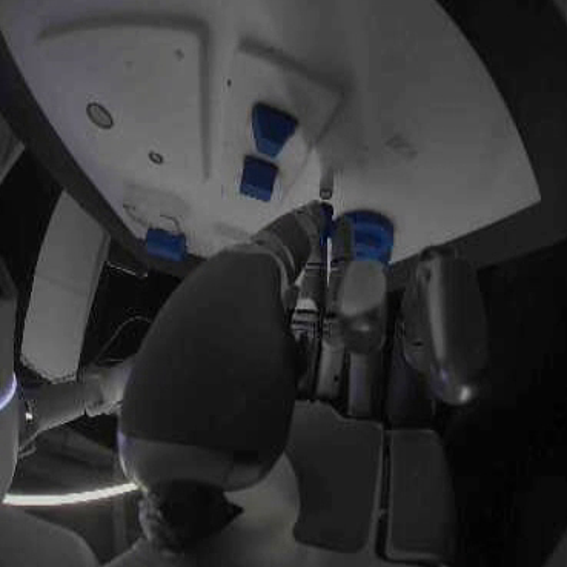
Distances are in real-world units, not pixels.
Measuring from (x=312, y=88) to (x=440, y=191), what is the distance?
0.113 metres

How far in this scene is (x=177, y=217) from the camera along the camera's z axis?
0.668 ft

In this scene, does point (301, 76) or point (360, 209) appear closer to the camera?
point (301, 76)

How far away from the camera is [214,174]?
6.30 inches

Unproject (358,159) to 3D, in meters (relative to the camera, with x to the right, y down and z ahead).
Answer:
(0.049, -0.064, 0.122)

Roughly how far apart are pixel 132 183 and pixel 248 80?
178mm

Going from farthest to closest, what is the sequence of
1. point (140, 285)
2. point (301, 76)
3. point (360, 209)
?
1. point (140, 285)
2. point (360, 209)
3. point (301, 76)

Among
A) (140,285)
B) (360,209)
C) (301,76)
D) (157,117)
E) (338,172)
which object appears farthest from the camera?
(140,285)

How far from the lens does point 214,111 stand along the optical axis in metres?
0.106

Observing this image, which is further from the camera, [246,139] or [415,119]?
[246,139]

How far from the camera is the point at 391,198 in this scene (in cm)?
14.7

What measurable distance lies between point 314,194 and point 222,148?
0.078 m

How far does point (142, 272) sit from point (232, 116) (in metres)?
1.670

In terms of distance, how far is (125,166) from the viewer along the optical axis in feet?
0.492

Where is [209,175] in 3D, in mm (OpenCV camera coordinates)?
(-63, -74, 162)

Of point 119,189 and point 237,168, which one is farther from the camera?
point 119,189

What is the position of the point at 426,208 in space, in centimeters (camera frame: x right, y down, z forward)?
(11.6, -4.8, 14.3)

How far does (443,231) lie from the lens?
0.527 feet

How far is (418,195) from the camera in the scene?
135mm

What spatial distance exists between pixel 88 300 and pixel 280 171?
194.6cm

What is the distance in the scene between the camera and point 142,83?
0.256 feet

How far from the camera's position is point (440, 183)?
0.118 metres

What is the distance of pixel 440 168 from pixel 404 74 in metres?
0.063
